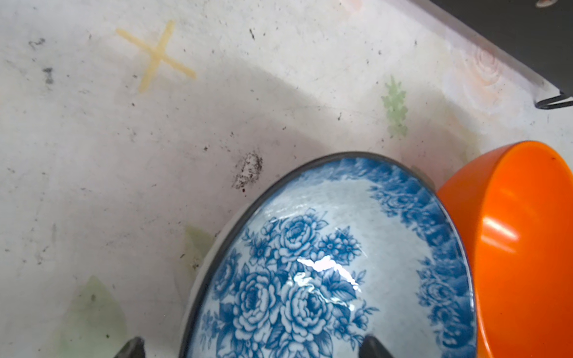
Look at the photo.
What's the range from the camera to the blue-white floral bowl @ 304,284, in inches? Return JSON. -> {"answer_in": 5.8}
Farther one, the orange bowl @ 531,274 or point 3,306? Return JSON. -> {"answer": "orange bowl @ 531,274"}
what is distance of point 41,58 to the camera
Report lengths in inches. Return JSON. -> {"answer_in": 4.2}
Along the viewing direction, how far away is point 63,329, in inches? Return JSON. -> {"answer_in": 4.2}
